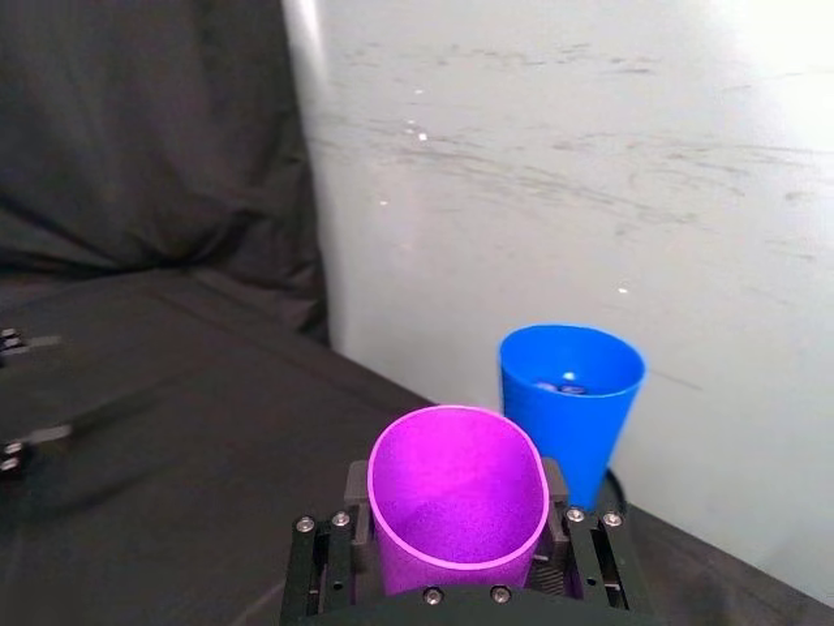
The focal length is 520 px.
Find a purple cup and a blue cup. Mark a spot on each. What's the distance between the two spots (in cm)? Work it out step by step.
Purple cup: at (456, 472), depth ~ 17.0 cm
Blue cup: at (571, 378), depth ~ 25.9 cm
Gap in the image plane ~ 6.8 cm
Depth gap = 25.9 - 17.0 = 8.9 cm
Distance = sqrt(gap in the image plane**2 + depth gap**2) = sqrt(6.8**2 + 8.9**2) = 11.2 cm
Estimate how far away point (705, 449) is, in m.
0.598
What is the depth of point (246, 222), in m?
0.739
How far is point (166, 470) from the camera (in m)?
0.405
